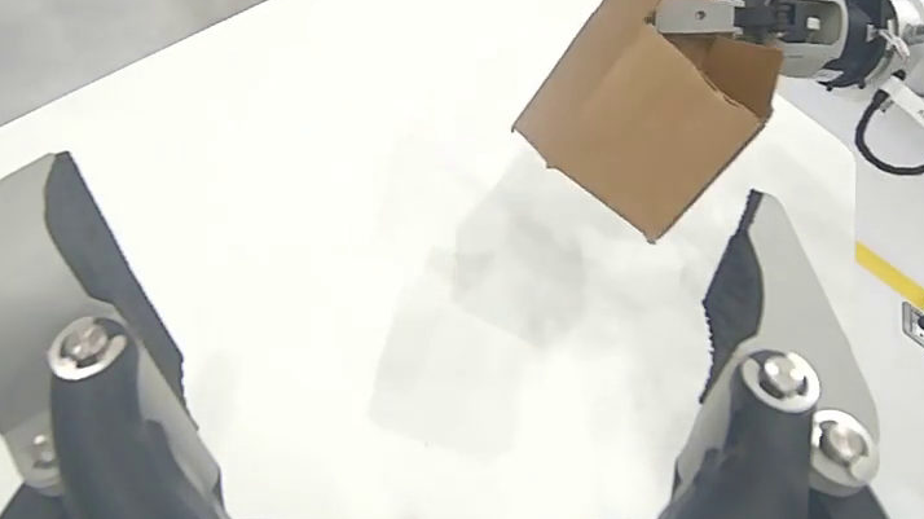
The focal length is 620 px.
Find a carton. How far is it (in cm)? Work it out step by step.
Location: (646, 113)
Endpoints: (593, 12), (760, 131)
Apparent size = √((760 − 593)² + (131 − 12)²) = 205 px
Physical size ≈ 10.4 cm
Distance from the camera = focal length × physical size ÷ apparent size = 620 × 10.4 ÷ 205 = 31.5 cm
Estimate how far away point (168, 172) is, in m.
0.390
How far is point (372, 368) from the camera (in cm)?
35.7
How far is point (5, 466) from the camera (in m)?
0.258
